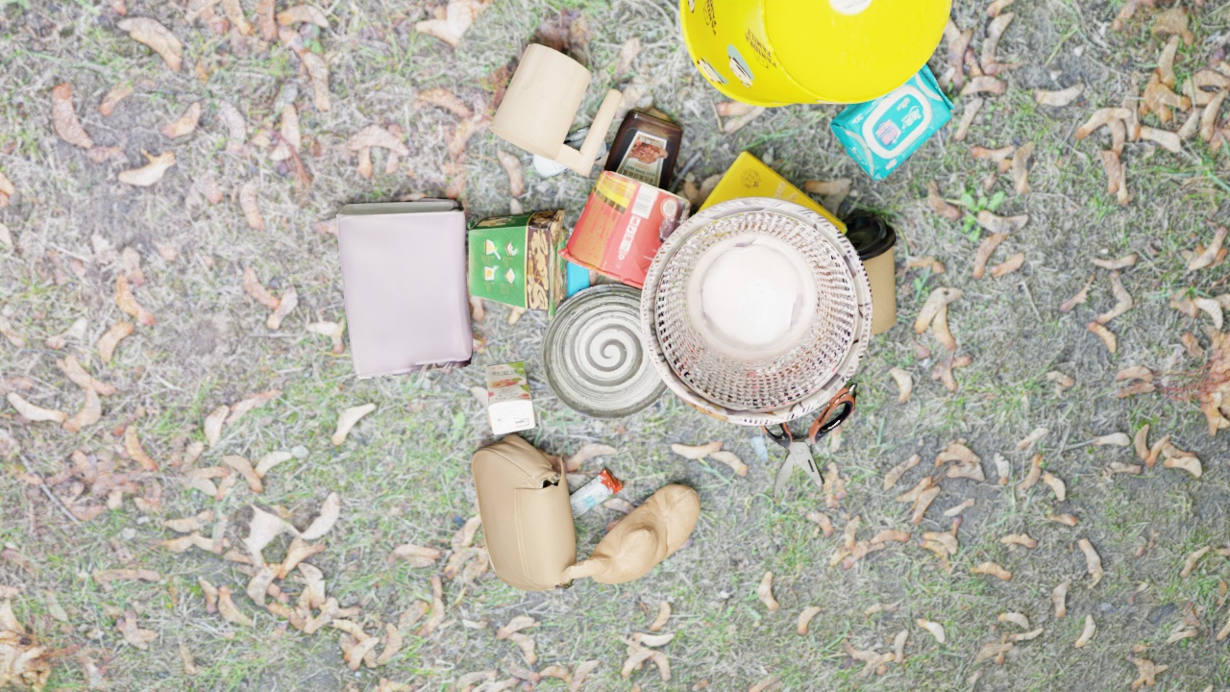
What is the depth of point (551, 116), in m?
0.956
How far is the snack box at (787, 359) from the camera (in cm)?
117.3
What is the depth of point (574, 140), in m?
1.032
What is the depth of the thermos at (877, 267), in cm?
112.6
